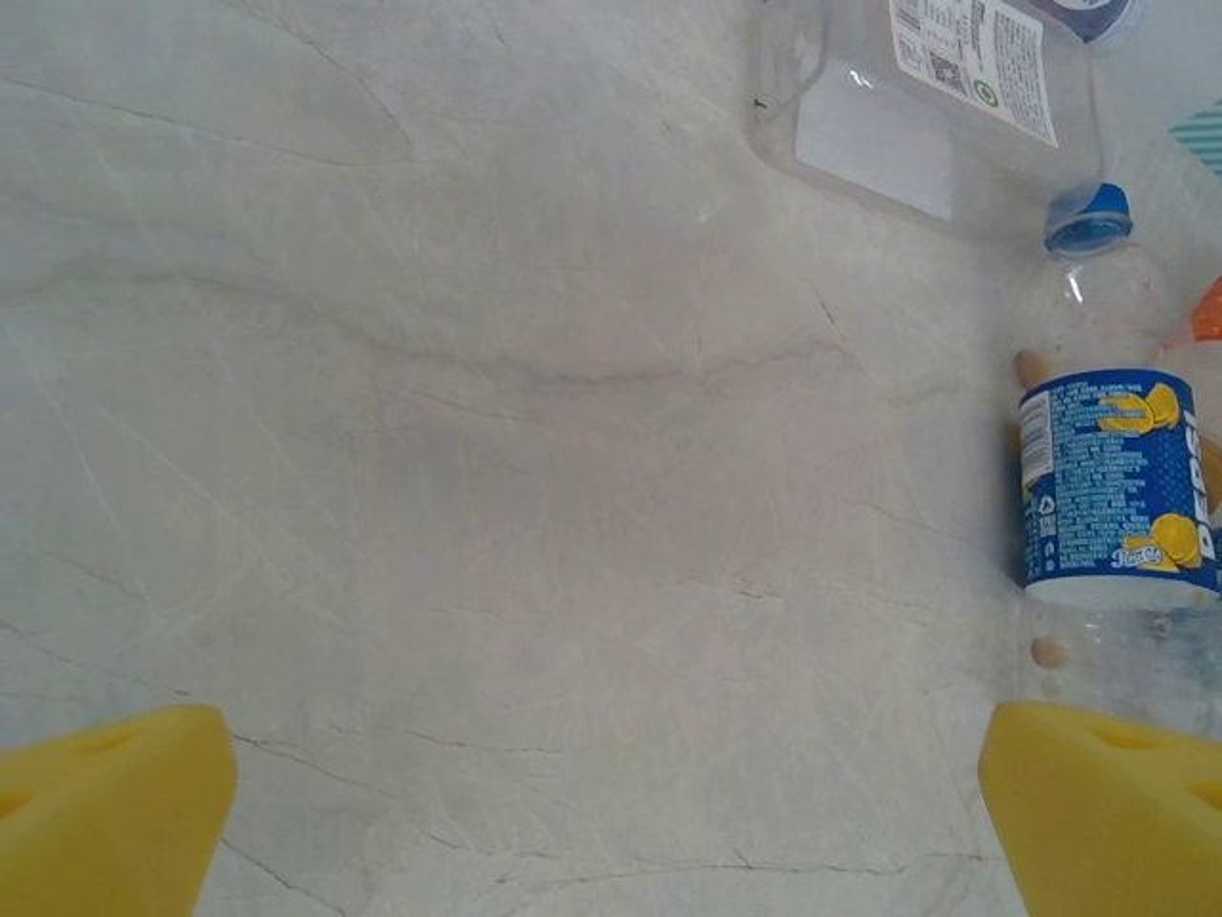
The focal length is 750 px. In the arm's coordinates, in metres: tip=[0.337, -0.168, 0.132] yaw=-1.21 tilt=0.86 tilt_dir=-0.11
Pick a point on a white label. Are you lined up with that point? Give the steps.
White label: pixel (978, 48)
Spot straight below the gripper: (398, 714)
Gap right in the picture ≈ 0.186 m
Gap up in the picture ≈ 0.235 m
Picture right, in the arm's axes = (cos(yaw), sin(yaw)) = (cos(-1.21), sin(-1.21)) = (0.353, -0.936)
Picture up, in the arm's axes = (-sin(yaw), cos(yaw)) = (0.936, 0.353)
Move = gap right × picture right + gap up × picture up = 0.186 × (0.353, -0.936) + 0.235 × (0.936, 0.353) = (0.286, -0.091) m
Goal = tip + move = (0.337, -0.168) + (0.286, -0.091) = (0.623, -0.259) m
Length of the move = √(0.286² + (-0.091)²) = 0.300 m
Lined up (within 0.02 m)? 0.300 ≥ 0.02, so no
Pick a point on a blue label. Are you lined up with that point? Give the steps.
Blue label: pixel (1114, 476)
Spot straight below the gripper: (398, 714)
Gap right in the picture ≈ 0.229 m
Gap up in the picture ≈ 0.074 m
Picture right, in the arm's axes = (cos(yaw), sin(yaw)) = (cos(-1.21), sin(-1.21)) = (0.353, -0.936)
Picture up, in the arm's axes = (-sin(yaw), cos(yaw)) = (0.936, 0.353)
Move = gap right × picture right + gap up × picture up = 0.229 × (0.353, -0.936) + 0.074 × (0.936, 0.353) = (0.150, -0.188) m
Goal = tip + move = (0.337, -0.168) + (0.150, -0.188) = (0.487, -0.356) m
Length of the move = √(0.150² + (-0.188)²) = 0.241 m
Lined up (within 0.02 m)? 0.241 ≥ 0.02, so no
